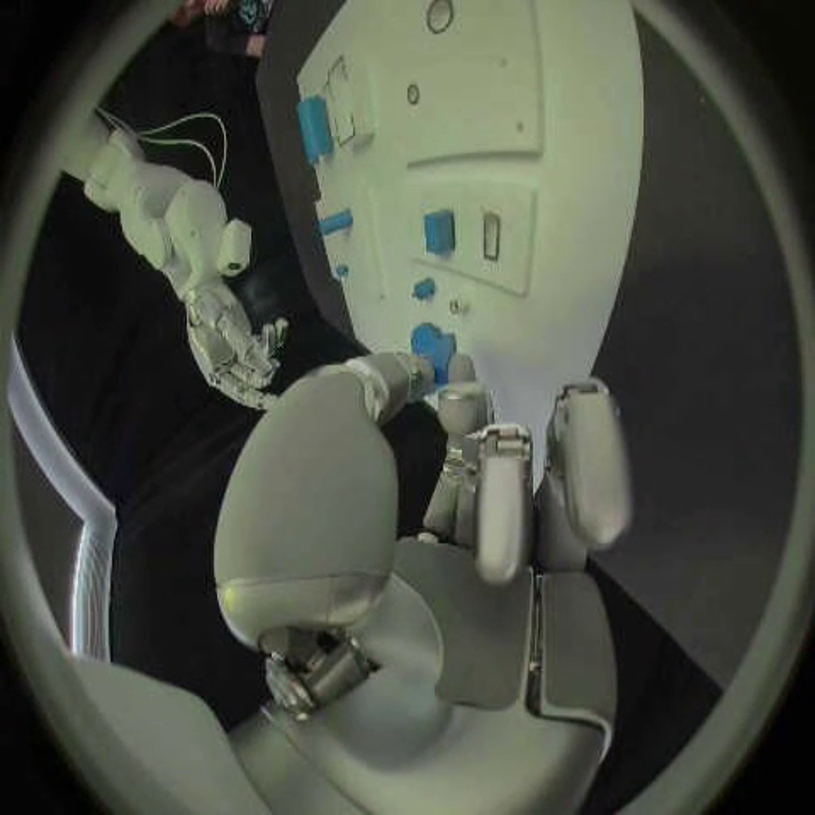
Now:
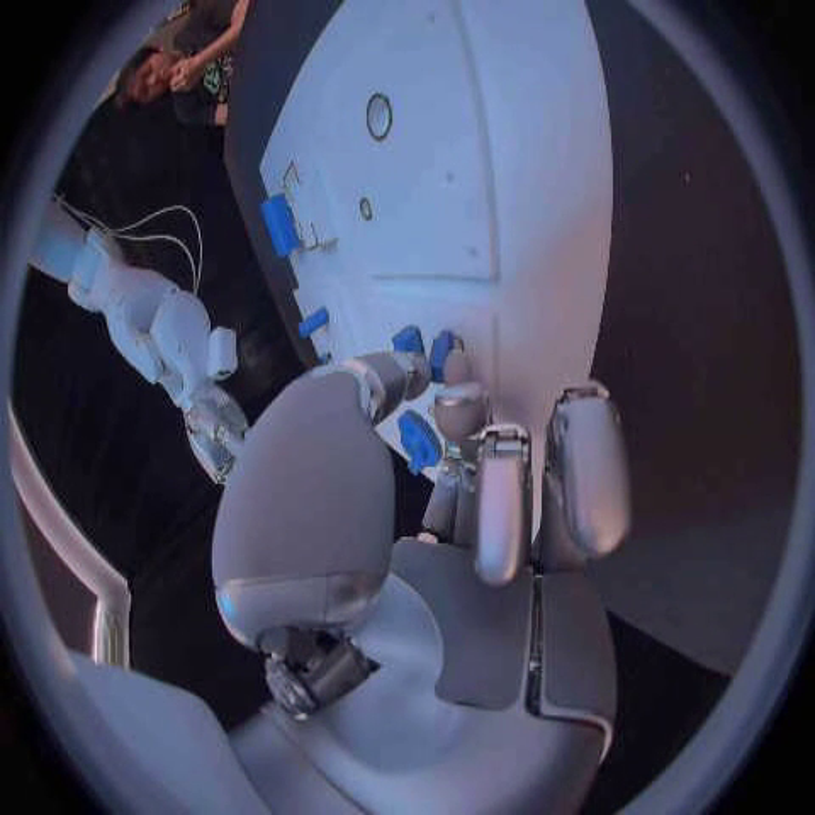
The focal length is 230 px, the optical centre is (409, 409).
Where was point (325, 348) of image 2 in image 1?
[341, 262]
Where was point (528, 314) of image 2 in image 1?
[569, 195]
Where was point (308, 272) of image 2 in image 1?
[334, 176]
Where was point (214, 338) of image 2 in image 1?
[229, 231]
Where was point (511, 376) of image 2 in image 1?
[547, 261]
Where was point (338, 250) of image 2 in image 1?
[373, 146]
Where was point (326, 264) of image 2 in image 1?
[357, 163]
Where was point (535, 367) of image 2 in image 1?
[573, 251]
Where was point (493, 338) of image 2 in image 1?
[531, 218]
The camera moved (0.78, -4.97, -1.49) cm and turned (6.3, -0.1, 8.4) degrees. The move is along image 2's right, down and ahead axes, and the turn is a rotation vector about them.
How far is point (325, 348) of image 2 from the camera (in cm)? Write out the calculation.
Same point in image 1: (341, 262)
Lens distortion: too large to triangulate
Depth ~ 32.4 cm
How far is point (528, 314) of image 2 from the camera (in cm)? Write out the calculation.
Same point in image 1: (569, 195)
Lens distortion: too large to triangulate
Depth ~ 10.2 cm
